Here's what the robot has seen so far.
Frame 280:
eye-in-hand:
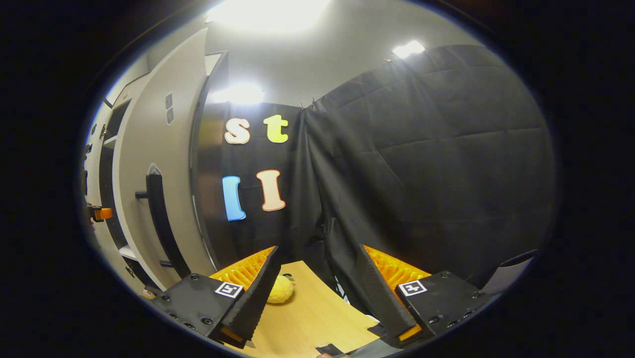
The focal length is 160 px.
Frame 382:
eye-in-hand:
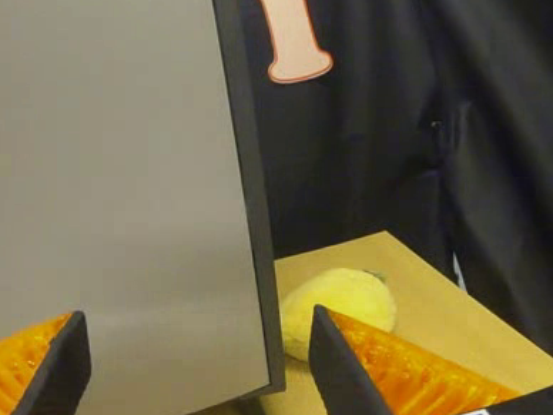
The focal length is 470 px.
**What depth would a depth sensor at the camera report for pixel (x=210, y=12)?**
0.250 metres

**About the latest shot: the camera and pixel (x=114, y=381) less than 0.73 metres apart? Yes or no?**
yes

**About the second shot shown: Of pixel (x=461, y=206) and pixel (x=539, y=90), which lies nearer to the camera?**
pixel (x=539, y=90)

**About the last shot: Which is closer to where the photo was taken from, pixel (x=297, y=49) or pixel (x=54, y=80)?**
pixel (x=54, y=80)

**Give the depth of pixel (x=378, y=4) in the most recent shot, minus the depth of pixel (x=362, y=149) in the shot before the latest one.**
0.242 metres

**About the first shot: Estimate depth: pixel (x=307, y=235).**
1.031 metres

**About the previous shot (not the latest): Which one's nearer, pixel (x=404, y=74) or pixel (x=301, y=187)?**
pixel (x=404, y=74)

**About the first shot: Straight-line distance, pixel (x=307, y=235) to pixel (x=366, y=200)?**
0.522 metres

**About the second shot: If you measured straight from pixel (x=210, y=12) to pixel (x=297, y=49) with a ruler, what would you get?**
0.762 metres

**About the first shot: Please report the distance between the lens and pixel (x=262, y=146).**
1.009 metres

